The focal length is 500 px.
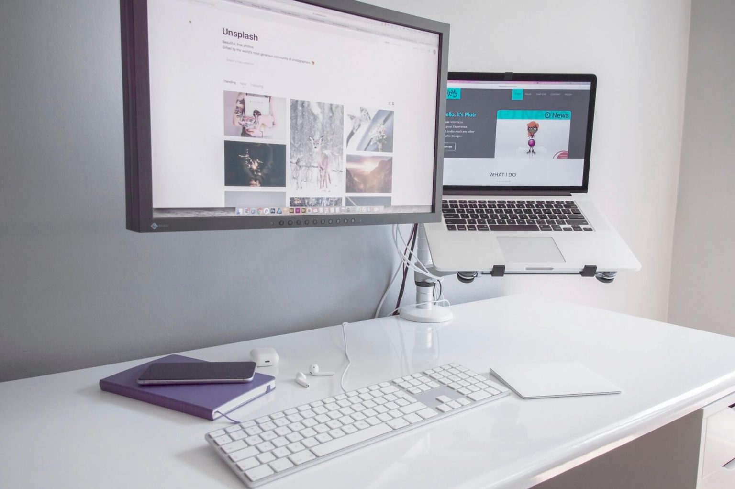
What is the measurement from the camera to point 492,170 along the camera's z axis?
1.13 m

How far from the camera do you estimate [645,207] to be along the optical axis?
5.28 ft

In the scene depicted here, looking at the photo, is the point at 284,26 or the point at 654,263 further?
the point at 654,263

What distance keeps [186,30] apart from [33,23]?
0.74 ft

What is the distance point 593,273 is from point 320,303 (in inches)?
21.5

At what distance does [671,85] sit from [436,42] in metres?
1.12

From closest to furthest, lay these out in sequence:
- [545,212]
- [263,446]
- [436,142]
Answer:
[263,446] → [436,142] → [545,212]

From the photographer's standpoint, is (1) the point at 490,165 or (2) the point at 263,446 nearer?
(2) the point at 263,446

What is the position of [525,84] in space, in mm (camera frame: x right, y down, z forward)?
(344, -349, 1099)

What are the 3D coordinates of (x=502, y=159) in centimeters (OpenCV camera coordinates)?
(30, -19, 112)

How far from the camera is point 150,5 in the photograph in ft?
2.01

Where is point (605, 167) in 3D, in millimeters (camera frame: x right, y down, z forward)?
(708, -230, 1504)

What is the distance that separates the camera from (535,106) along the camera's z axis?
1113 millimetres

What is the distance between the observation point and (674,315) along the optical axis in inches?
67.6

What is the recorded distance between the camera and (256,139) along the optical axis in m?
0.72

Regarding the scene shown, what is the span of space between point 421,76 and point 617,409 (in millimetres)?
588

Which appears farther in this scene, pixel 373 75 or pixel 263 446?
pixel 373 75

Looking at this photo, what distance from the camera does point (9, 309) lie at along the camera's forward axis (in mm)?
704

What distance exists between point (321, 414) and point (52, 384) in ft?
1.26

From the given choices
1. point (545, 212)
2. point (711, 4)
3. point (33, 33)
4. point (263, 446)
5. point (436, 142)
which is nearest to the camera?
point (263, 446)

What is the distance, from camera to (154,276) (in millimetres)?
825

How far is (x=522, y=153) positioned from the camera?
1.13 metres

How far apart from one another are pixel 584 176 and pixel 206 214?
0.88 metres
